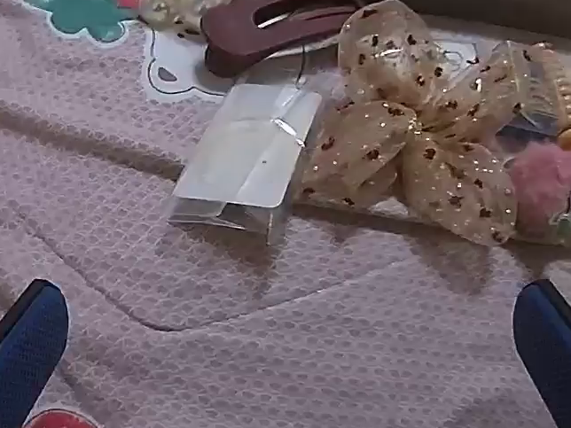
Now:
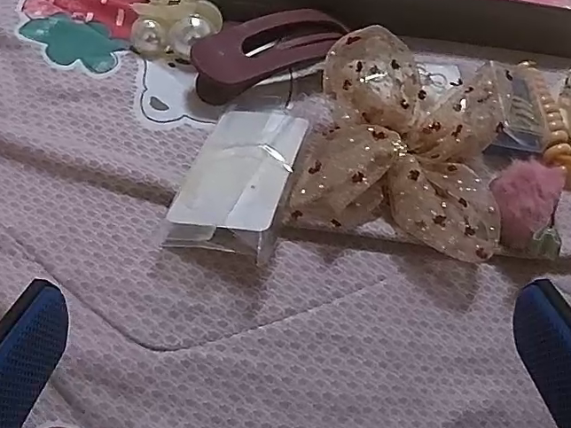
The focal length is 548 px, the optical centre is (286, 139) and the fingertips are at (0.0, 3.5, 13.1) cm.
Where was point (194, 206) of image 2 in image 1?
[203, 180]
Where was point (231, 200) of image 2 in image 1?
[242, 175]
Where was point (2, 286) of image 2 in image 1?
[2, 262]
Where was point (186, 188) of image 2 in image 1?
[195, 162]
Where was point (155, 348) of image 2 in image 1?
[160, 328]
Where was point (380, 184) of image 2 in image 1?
[395, 163]
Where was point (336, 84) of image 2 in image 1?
[351, 58]
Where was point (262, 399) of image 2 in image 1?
[270, 382]
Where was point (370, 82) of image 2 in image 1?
[385, 58]
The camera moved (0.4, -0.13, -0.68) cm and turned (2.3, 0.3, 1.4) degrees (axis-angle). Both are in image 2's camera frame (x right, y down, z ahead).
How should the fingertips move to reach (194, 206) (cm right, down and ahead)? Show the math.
Same point in image 1: (203, 180)
Lens distortion: small
Without the rotation = (203, 180) rotated by (-2.3, -0.3, -1.4) degrees = (201, 204)
Parallax in x = 201 - 194 = 7 px, too small to triangulate
Depth by eye ~ 19.8 cm
Right of the camera = (x - centre x) * depth / focal length = (194 - 286) * 19.8 / 548 = -3.3 cm
Down from the camera = (y - centre y) * depth / focal length = (206 - 139) * 19.8 / 548 = 2.4 cm
From the fingertips = (right, down, depth) - fingertips = (-3.3, 2.4, 19.8) - (0.0, 3.5, 13.1) = (-3.3, -1.1, 6.7) cm
Would closing now pinch that exact spot? no
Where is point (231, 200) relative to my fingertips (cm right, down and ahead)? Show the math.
Same point in image 1: (242, 175)
Lens distortion: small
Without the rotation = (242, 175) rotated by (-2.3, -0.3, -1.4) degrees = (240, 198)
Parallax in x = 240 - 231 = 9 px, too small to triangulate
Depth by eye ~ 19.9 cm
Right of the camera = (x - centre x) * depth / focal length = (231 - 286) * 19.9 / 548 = -2.0 cm
Down from the camera = (y - centre y) * depth / focal length = (200 - 139) * 19.9 / 548 = 2.2 cm
From the fingertips = (right, down, depth) - fingertips = (-2.0, 2.2, 19.9) - (0.0, 3.5, 13.1) = (-2.0, -1.3, 6.8) cm
Would closing now pinch that exact spot? no
